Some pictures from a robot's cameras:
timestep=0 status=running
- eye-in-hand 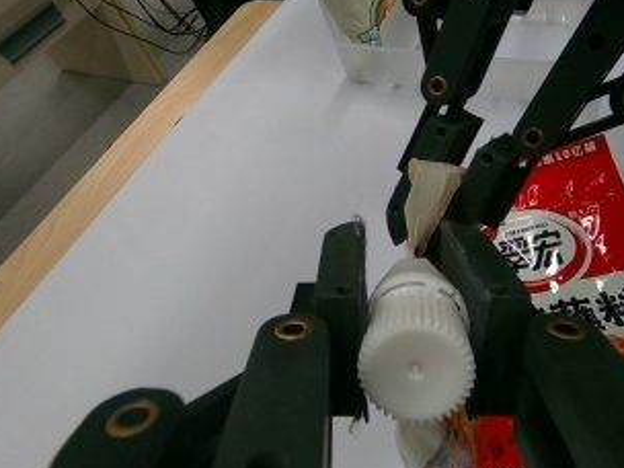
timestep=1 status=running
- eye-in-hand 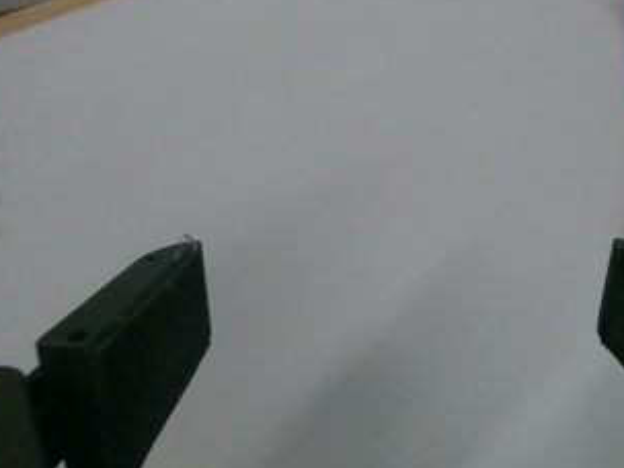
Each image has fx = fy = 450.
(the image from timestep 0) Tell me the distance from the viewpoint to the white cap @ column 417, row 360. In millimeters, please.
75 mm
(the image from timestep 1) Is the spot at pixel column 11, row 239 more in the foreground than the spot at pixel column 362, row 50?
yes
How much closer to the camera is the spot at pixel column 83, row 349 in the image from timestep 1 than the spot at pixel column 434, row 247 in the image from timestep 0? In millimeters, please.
60 mm
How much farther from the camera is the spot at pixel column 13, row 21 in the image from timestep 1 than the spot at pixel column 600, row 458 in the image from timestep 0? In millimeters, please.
336 mm
